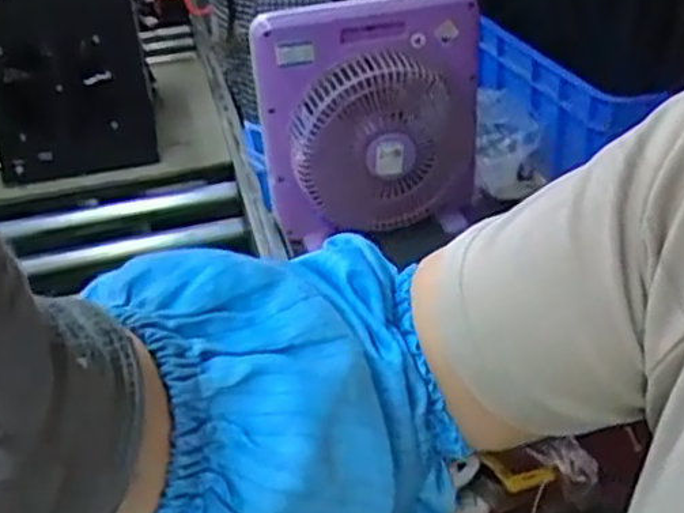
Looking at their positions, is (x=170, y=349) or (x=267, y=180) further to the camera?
(x=267, y=180)

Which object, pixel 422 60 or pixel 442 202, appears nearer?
pixel 422 60

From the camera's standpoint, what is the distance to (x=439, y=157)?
1.185 m

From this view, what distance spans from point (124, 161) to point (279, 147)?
1.690 ft

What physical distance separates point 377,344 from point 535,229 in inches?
2.68

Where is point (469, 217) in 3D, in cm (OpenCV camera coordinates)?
(19.9, -6.1, 126.6)

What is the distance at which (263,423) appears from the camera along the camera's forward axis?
22.5 centimetres

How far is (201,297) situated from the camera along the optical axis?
23.8 centimetres

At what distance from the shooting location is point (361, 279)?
30.3cm

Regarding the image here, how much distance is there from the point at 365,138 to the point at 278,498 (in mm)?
923

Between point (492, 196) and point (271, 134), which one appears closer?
point (271, 134)

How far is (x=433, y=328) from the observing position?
295 mm

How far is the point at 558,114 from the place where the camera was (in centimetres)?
126.2

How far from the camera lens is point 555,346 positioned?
268mm

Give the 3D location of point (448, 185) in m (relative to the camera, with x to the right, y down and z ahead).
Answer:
(0.158, -0.105, 1.209)

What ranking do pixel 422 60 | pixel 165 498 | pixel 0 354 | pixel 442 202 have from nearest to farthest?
1. pixel 0 354
2. pixel 165 498
3. pixel 422 60
4. pixel 442 202

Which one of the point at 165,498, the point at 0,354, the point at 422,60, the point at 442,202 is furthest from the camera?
the point at 442,202

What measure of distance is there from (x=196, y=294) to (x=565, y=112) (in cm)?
111.1

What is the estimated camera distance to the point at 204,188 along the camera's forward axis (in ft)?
5.029

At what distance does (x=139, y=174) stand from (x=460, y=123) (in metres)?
0.673

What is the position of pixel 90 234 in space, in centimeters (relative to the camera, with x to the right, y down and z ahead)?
(-42.8, -3.8, 141.7)

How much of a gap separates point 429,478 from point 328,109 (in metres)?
0.810

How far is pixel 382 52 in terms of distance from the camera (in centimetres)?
110.3
